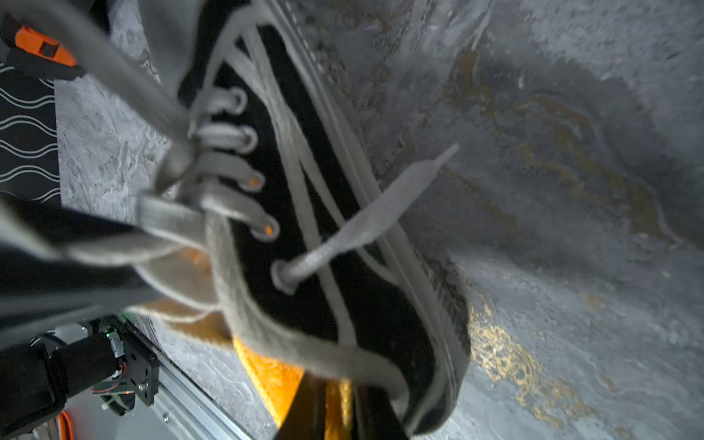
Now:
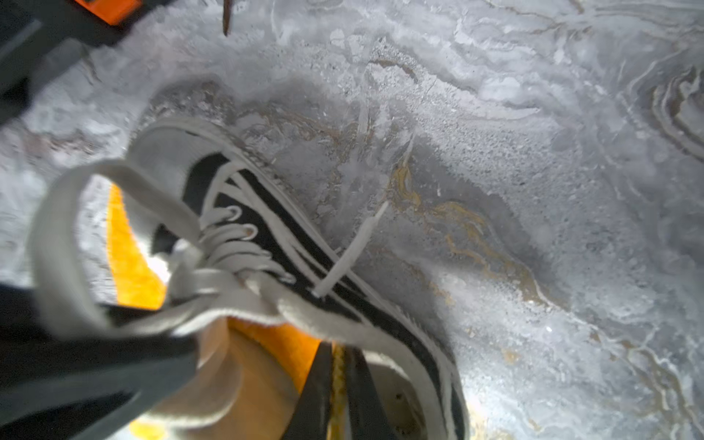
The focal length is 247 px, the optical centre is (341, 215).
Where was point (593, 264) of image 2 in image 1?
out of view
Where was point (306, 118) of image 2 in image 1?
[351, 0]
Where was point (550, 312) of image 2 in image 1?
[674, 252]
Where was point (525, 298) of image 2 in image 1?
[634, 230]
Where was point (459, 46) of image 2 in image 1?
out of view
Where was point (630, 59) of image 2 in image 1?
out of view
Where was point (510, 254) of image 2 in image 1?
[622, 168]
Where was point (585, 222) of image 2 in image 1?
out of view
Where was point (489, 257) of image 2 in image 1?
[585, 172]
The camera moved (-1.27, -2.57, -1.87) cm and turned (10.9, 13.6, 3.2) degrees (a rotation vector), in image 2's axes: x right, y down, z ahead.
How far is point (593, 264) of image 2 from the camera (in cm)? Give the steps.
Same point in image 1: out of view, so can't triangulate
Depth ≈ 14.9 cm
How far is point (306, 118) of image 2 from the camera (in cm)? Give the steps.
Same point in image 1: (351, 0)
Lens distortion: small, but non-square pixels can throw off triangulation
Depth ≈ 19.8 cm
